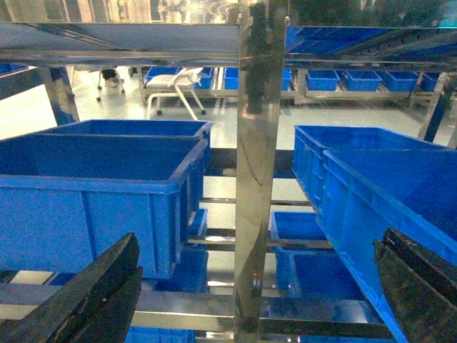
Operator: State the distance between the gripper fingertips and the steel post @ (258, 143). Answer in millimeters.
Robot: 186mm
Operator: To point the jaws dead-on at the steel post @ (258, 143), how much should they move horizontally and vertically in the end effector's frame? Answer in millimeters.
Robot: right 14mm, down 43mm
